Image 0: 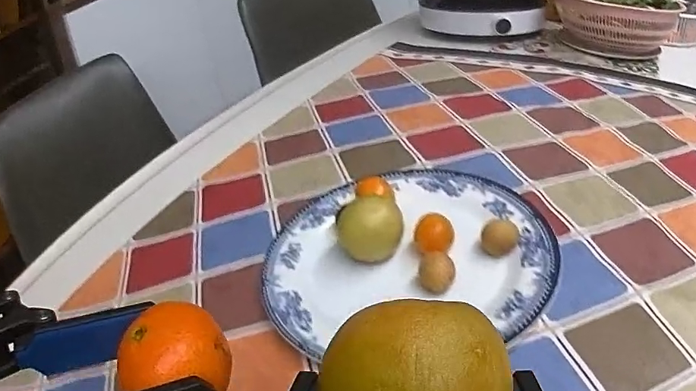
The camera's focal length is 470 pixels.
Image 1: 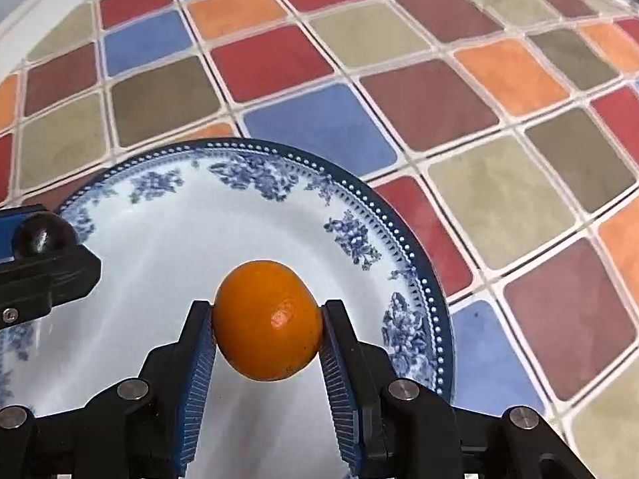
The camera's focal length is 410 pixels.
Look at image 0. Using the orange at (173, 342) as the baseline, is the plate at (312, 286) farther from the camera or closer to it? farther
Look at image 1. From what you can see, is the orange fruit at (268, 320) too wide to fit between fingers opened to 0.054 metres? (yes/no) no
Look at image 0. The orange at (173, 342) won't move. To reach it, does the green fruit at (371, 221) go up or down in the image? down
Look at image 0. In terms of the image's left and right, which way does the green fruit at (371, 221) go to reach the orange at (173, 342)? left
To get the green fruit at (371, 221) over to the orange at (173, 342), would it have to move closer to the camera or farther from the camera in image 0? closer
